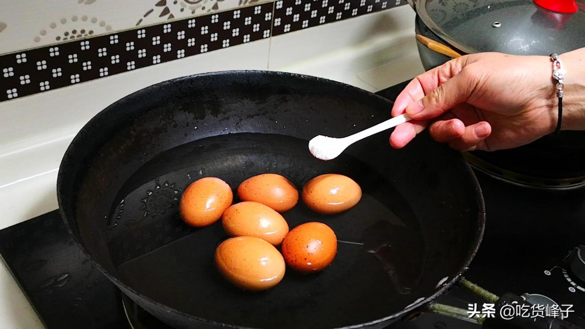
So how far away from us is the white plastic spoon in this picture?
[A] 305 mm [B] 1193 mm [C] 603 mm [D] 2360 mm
C
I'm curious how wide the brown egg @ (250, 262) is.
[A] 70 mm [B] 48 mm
B
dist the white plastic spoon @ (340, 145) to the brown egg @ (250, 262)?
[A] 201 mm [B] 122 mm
B
